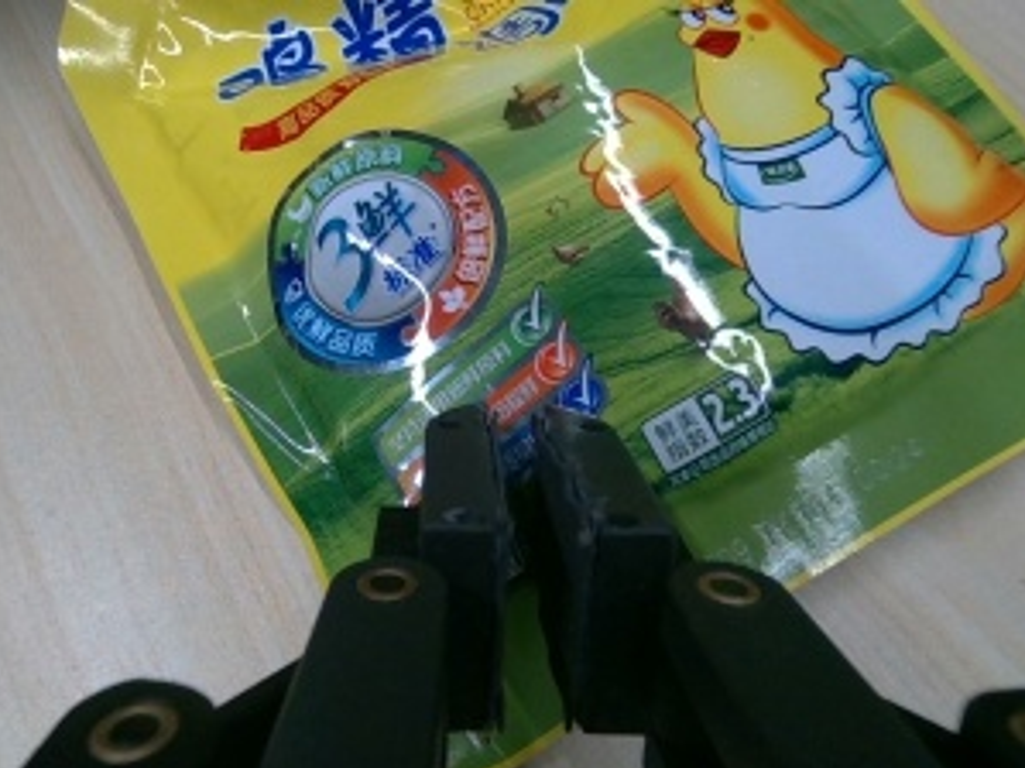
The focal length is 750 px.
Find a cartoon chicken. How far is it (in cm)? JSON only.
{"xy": [841, 190], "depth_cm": 11.7}
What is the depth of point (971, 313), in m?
0.113
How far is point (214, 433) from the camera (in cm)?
13.2
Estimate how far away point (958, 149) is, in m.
0.121
